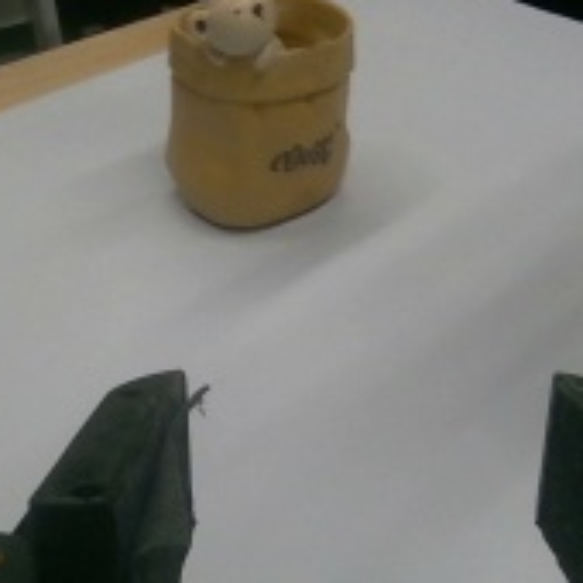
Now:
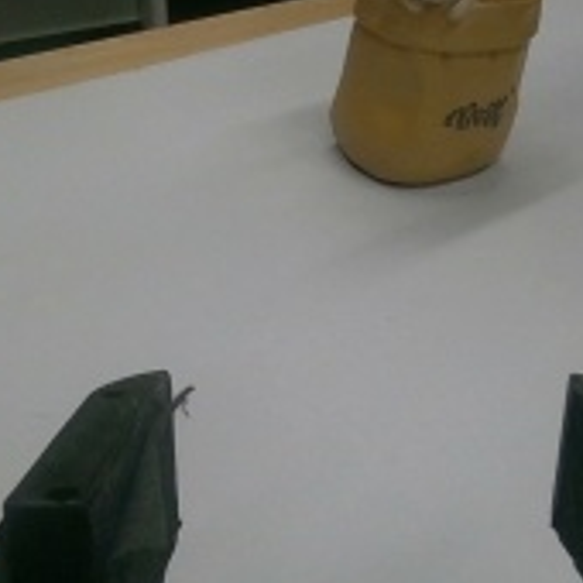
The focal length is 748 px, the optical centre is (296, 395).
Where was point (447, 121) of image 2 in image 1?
[273, 166]
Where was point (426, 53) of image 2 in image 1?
[240, 103]
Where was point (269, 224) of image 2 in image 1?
[106, 287]
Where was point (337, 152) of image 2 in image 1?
[178, 199]
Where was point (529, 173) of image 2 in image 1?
[372, 198]
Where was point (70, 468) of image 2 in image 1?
on the gripper
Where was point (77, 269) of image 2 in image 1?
out of view
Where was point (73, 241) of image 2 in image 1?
out of view
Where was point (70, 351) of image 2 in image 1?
out of view
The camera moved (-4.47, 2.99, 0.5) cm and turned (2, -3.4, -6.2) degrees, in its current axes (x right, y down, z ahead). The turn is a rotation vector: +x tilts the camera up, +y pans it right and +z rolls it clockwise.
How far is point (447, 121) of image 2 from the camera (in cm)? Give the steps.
Same point in image 1: (273, 166)
Lens distortion: small
Without the rotation = (273, 166) rotated by (-2, 3.4, 6.2) degrees = (341, 195)
Parallax in x = 341 - 447 = -106 px
Pixels from centre = 341 - 296 = 45 px
Depth = (focal length · move right - pixels from centre · move ahead) / parallax = (748 · (-4.47) - 45 · 0.5) / (-106) = (-3343.56 - 22.5) / (-106) = -3366.06 / (-106) = 31.8 cm
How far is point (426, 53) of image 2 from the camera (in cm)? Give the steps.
Same point in image 1: (240, 103)
Lens distortion: small
Without the rotation = (240, 103) rotated by (-2, 3.4, 6.2) degrees = (315, 131)
Parallax in x = 315 - 426 = -111 px
Pixels from centre = 315 - 296 = 19 px
Depth = (focal length · move right - pixels from centre · move ahead) / parallax = (748 · (-4.47) - 19 · 0.5) / (-111) = (-3343.56 - 9.5) / (-111) = -3353.06 / (-111) = 30.2 cm
